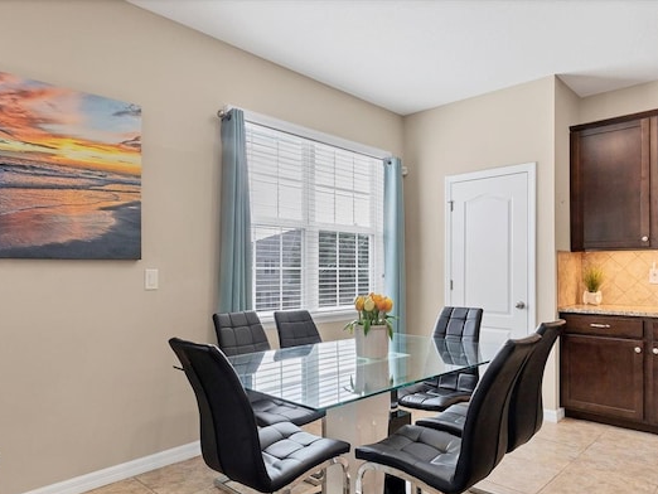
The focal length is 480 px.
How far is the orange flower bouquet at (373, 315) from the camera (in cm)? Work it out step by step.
Endpoints: (345, 328), (393, 328)
Physical span ≈ 26.3 cm
Span in the image = 393 - 345 = 48 px
Distance from the camera = focal length · physical span / span in the image = 480 · 26.3 / 48 = 263.0 cm
